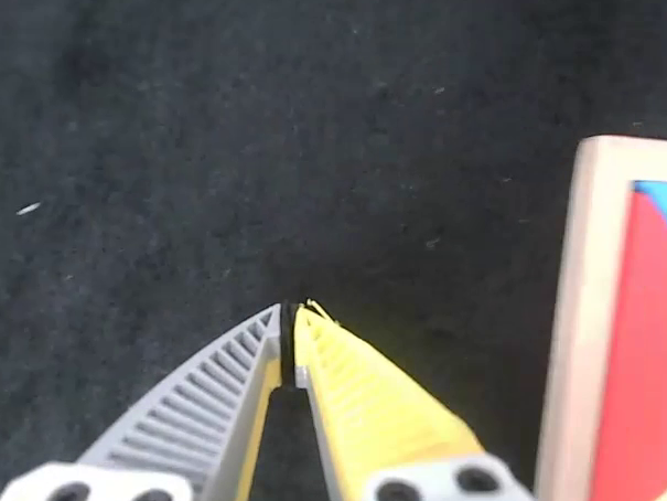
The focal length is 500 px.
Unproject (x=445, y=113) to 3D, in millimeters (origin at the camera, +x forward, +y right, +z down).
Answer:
(127, 28, -34)

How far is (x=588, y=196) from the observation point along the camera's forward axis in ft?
0.42

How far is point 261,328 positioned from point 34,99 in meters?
0.08

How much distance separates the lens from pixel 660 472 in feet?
0.44

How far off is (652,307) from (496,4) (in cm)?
8.5

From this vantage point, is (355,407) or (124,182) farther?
(124,182)

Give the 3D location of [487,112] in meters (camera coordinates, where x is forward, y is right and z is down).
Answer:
(0.128, 0.039, -0.035)

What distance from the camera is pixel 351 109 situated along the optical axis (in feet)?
0.41

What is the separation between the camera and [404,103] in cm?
12.6

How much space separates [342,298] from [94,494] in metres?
0.07

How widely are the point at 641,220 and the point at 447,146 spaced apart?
0.168 ft

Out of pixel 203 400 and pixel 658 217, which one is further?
pixel 658 217

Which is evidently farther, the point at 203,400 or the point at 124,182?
the point at 124,182

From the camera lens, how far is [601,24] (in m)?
0.13

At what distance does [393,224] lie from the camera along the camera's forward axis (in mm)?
128

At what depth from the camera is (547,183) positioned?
131 millimetres

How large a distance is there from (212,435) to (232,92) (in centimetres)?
7.9

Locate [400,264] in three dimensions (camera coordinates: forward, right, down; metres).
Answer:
(0.129, 0.017, 0.004)

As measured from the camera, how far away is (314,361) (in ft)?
0.35

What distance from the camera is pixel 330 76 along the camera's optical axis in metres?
0.12

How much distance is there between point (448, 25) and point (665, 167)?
0.212 feet
